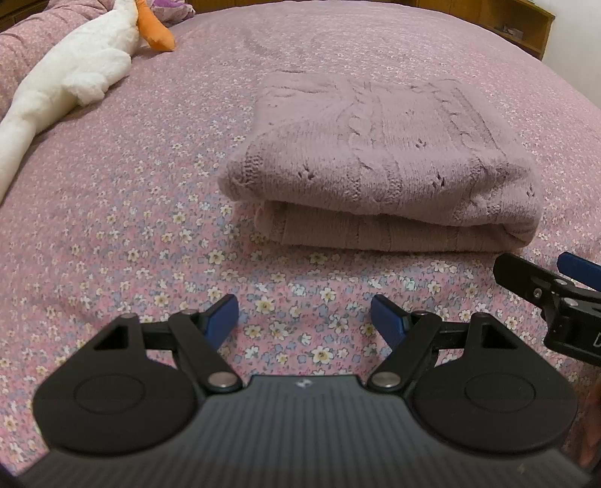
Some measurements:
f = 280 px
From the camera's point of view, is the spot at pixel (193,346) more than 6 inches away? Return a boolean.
False
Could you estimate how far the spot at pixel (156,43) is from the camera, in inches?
Approx. 20.2 inches
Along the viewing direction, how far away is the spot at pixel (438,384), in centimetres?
Approx. 5.5 centimetres
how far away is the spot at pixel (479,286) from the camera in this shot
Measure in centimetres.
Approx. 15.2 centimetres
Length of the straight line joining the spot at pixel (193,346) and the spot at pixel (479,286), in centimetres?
Approx. 16.2 centimetres
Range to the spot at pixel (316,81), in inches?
Approx. 9.1 inches
